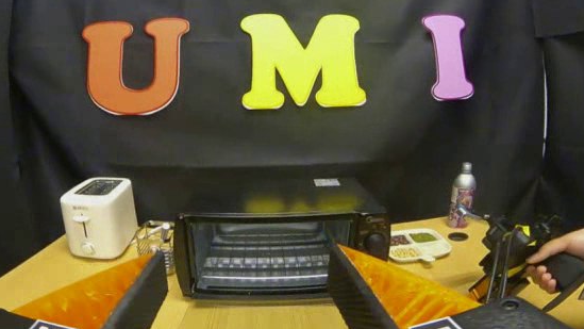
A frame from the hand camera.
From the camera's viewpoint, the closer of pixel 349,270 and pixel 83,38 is pixel 349,270.
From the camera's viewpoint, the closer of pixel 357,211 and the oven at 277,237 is pixel 357,211.
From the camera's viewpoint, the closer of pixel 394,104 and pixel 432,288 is pixel 432,288.
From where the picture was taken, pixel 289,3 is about 81.0 cm away.
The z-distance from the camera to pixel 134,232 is 71.3 cm.
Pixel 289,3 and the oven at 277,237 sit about 66.3 cm from each other.
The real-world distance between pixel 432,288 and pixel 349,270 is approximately 3.5 cm.
